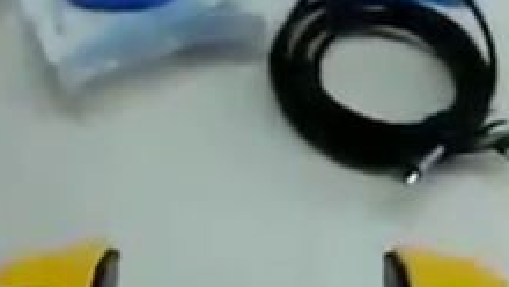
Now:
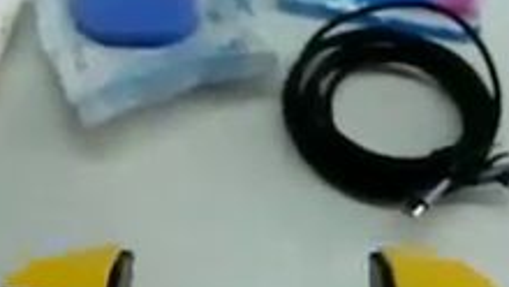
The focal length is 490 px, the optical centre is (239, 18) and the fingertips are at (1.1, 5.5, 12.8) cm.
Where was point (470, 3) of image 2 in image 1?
out of view
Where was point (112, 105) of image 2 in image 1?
[92, 67]
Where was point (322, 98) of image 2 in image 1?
[310, 61]
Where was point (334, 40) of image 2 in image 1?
[322, 3]
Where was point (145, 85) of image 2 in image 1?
[127, 48]
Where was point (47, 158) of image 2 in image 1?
[26, 124]
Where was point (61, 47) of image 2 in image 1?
[41, 10]
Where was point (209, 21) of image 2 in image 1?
out of view
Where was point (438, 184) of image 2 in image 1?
[432, 150]
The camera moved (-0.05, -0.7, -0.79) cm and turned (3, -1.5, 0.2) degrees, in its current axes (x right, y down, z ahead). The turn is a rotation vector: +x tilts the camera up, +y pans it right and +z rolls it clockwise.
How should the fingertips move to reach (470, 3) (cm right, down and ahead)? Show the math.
Same point in image 1: out of view, so can't triangulate
Depth ~ 27.6 cm
Right of the camera ~ 14.1 cm
Down from the camera ~ -0.9 cm
Offset = (right, down, depth) - fingertips = (14.1, -0.9, 27.6) - (1.1, 5.5, 12.8) = (13.0, -6.4, 14.8) cm
Between the fingers? no
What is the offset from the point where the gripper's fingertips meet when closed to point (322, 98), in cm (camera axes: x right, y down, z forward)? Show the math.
Same point in image 1: (310, 61)
Lens distortion: too large to triangulate
Depth ~ 23.2 cm
Right of the camera = (x - centre x) * depth / focal length = (322 - 239) * 23.2 / 490 = 3.9 cm
Down from the camera = (y - centre y) * depth / focal length = (98 - 18) * 23.2 / 490 = 3.8 cm
Offset = (right, down, depth) - fingertips = (3.9, 3.8, 23.2) - (1.1, 5.5, 12.8) = (2.8, -1.7, 10.4) cm
Between the fingers? no
